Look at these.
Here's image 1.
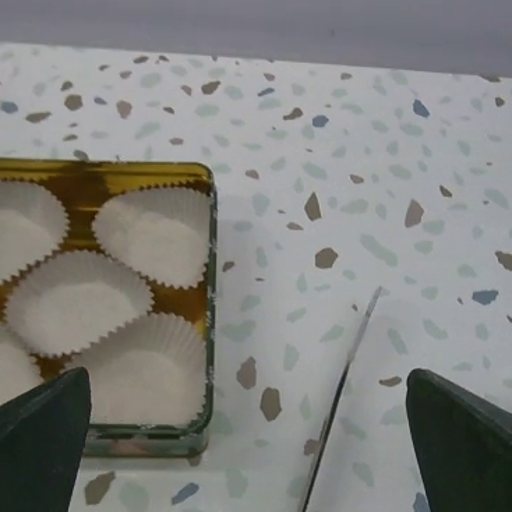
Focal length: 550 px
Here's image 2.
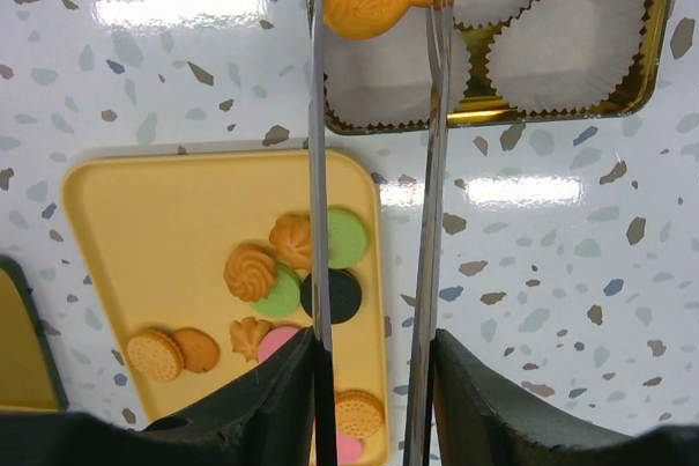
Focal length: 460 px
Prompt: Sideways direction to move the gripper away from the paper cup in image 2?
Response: left

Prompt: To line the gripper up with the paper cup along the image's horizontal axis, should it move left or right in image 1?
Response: left

